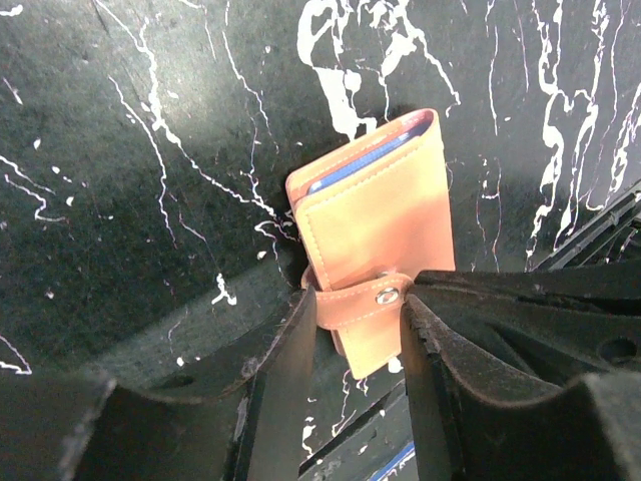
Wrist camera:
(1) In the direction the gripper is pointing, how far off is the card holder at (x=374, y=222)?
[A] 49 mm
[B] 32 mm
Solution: B
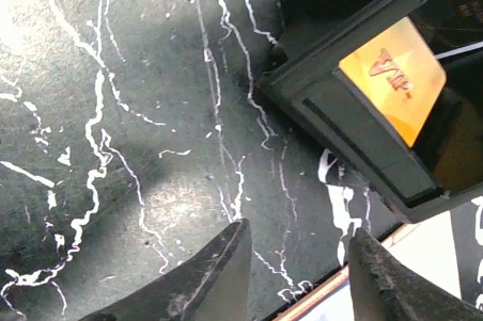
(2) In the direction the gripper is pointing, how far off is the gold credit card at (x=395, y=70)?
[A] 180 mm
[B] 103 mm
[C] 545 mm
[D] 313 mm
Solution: B
